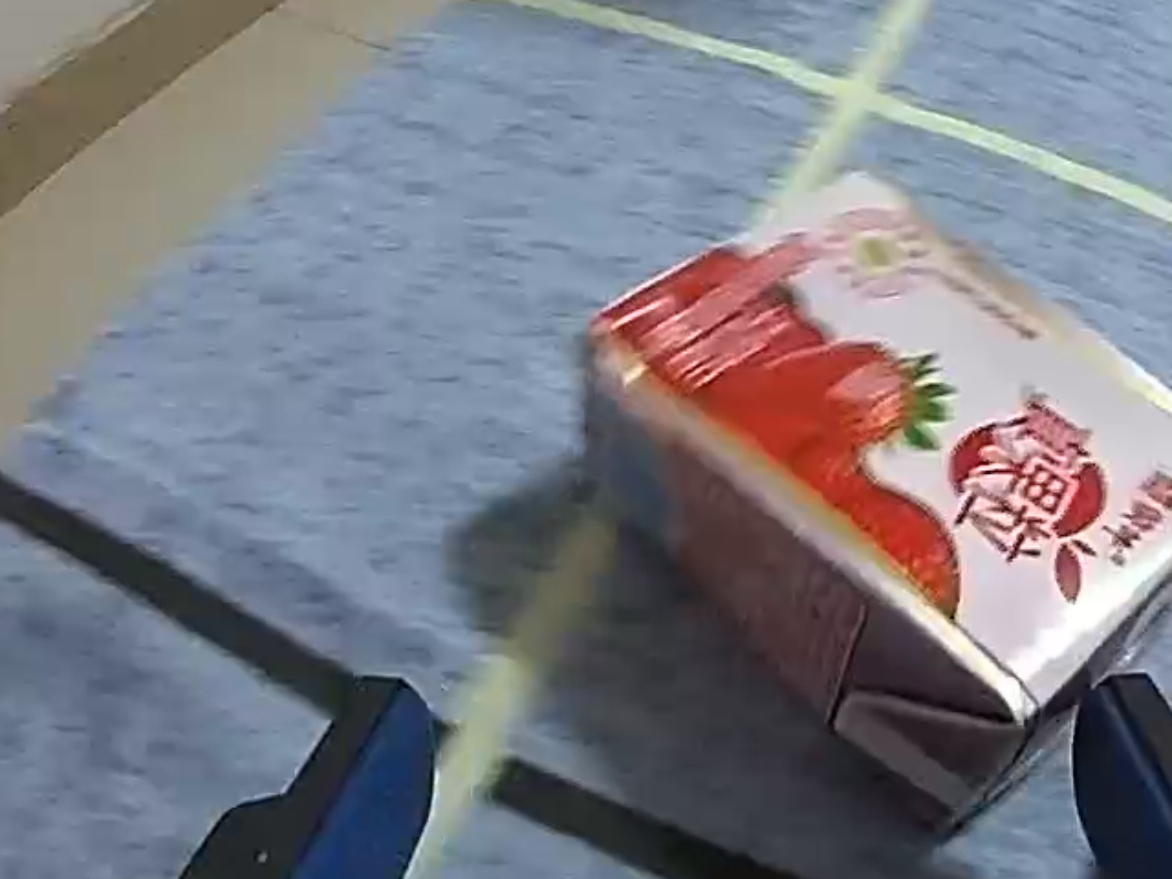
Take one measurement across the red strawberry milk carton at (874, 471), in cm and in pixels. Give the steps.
Actual span ≈ 5.6 cm
Edge pixels: (740, 631), (1027, 290)
Apparent span = sqrt((1027 - 740)^2 + (631 - 290)^2) = 446 px
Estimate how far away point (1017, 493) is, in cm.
12.4
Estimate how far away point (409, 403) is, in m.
0.163
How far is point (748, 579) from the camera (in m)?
0.131
